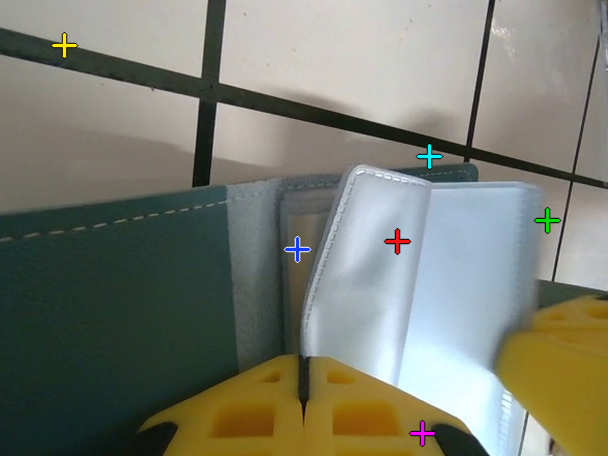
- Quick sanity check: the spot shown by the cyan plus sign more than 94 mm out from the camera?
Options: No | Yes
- Yes
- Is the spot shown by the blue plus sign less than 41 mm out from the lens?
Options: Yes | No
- No
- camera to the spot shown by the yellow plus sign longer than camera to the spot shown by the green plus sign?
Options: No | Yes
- No
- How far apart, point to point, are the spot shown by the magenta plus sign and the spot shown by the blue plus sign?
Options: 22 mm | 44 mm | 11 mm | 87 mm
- 44 mm
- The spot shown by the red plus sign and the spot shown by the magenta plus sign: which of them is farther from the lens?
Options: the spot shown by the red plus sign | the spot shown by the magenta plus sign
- the spot shown by the red plus sign
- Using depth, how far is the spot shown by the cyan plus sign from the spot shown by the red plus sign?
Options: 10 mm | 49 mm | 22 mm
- 49 mm
